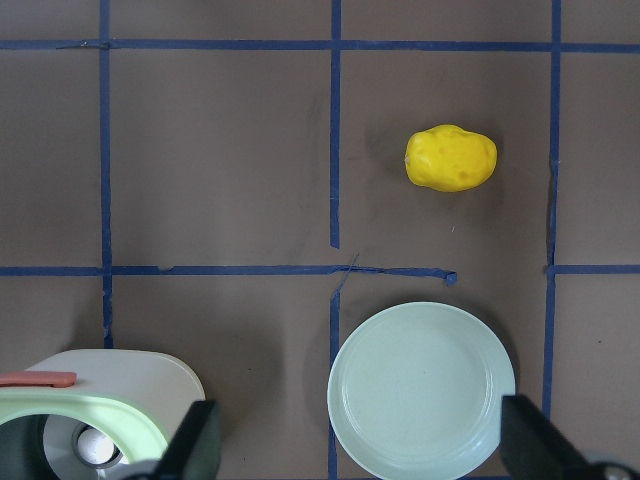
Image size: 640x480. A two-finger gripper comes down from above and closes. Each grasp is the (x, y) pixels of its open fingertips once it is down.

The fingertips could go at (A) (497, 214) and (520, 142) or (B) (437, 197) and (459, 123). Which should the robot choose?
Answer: B

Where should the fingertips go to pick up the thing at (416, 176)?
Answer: [[435, 200], [458, 118]]

